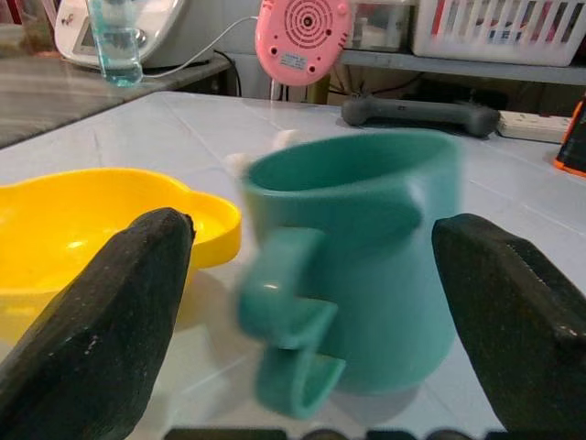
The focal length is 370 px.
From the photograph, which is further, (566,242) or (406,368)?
(566,242)

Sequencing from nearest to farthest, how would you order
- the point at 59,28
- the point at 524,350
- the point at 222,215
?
the point at 524,350, the point at 222,215, the point at 59,28

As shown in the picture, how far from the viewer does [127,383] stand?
2.60 inches

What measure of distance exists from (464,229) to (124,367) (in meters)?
0.08

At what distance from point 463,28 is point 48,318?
58.4 cm

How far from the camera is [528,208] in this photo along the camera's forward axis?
320mm

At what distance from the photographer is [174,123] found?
48.5 centimetres

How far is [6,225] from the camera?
0.596 ft

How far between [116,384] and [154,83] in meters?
0.70

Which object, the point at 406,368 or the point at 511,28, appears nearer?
the point at 406,368

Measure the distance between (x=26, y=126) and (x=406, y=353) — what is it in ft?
1.65

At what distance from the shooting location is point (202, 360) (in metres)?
0.17

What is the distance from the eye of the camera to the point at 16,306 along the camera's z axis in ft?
0.41

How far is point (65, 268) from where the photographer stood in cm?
20.2

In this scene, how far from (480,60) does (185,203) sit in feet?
1.63

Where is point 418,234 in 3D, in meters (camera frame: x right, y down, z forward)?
(0.037, 0.006, 0.109)

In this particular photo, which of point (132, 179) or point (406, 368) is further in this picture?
point (132, 179)

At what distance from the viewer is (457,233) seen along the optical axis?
89 millimetres

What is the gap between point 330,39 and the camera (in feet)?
1.71

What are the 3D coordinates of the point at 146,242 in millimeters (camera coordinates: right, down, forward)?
(-29, 6, 74)

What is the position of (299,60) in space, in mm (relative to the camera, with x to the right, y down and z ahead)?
(10, -217, 525)

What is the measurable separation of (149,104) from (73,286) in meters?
0.56

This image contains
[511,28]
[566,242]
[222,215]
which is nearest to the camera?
[222,215]
